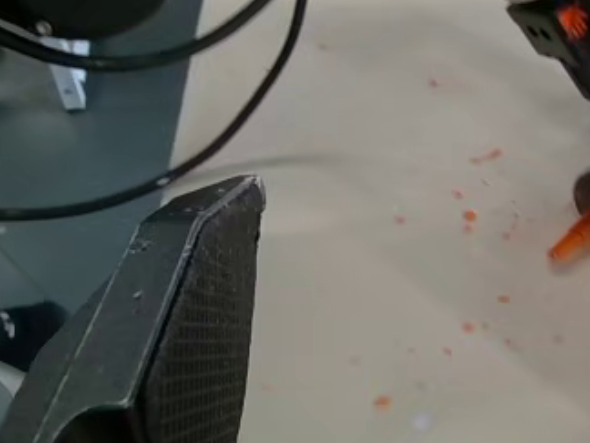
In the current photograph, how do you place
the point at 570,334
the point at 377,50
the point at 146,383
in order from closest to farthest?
the point at 146,383
the point at 570,334
the point at 377,50

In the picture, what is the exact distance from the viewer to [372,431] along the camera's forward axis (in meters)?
0.227

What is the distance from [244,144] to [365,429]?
14.8 centimetres

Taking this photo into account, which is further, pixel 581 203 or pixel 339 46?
pixel 339 46

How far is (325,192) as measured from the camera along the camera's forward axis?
1.001 feet

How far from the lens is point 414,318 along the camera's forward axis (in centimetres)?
25.6

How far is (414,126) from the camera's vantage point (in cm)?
33.1

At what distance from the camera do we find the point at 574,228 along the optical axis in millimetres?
273

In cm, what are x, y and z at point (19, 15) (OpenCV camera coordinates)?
(-9.1, -6.9, 24.7)

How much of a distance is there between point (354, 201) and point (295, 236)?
30 millimetres

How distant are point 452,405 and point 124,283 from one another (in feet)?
0.588

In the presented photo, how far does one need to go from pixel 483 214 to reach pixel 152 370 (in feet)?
0.790

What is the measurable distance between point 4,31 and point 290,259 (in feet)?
0.426

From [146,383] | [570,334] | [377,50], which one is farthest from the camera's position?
[377,50]

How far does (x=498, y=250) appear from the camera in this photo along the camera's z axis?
0.275 metres

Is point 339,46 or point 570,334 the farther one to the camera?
point 339,46

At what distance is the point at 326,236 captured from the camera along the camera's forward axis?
28.7 cm

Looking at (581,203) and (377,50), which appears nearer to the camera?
(581,203)

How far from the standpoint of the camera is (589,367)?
23.5 cm

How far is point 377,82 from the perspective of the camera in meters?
0.354

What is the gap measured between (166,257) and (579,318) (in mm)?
210

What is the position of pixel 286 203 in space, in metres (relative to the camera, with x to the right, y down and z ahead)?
(-0.003, -0.008, 0.302)

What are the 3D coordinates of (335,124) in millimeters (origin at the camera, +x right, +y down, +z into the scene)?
(20, -45, 335)
